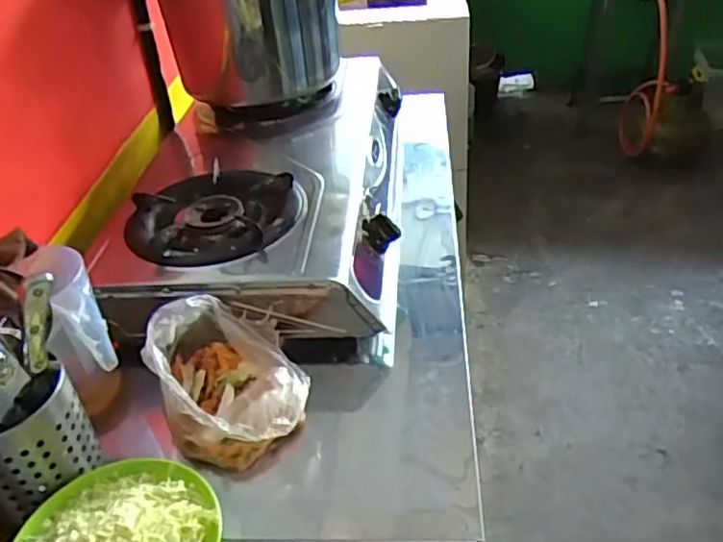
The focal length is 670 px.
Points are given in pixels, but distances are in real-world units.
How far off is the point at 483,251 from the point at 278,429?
1640 millimetres

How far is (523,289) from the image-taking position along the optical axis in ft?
6.62

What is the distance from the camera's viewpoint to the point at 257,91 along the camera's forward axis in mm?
1105

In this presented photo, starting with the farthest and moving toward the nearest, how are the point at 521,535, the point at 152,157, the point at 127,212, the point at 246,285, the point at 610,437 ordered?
the point at 610,437, the point at 521,535, the point at 152,157, the point at 127,212, the point at 246,285

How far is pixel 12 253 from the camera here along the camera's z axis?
652 mm

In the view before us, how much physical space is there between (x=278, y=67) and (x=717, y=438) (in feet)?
4.26

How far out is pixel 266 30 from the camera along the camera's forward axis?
1.01 meters

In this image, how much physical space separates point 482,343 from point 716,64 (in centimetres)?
151.2

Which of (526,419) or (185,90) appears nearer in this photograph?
(185,90)

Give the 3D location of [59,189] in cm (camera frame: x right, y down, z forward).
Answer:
(-37.8, -10.2, 83.7)

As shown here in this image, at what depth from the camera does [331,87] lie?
1109 millimetres

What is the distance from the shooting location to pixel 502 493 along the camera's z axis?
1.49m

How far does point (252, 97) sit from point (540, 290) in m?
1.20

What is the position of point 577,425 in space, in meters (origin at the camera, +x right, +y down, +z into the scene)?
(0.522, 0.373, 1.619)

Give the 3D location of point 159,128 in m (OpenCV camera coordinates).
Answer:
(-0.341, -0.240, 1.126)

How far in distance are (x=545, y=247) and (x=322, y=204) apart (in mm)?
1517

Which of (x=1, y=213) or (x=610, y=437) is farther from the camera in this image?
(x=610, y=437)

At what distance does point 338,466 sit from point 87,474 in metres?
0.23

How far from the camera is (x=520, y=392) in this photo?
5.595ft

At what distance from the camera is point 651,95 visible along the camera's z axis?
96.51 inches

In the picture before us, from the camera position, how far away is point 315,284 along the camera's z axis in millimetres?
731

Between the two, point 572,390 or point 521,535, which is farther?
point 572,390

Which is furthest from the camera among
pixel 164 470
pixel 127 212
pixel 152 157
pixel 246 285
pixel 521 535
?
pixel 521 535
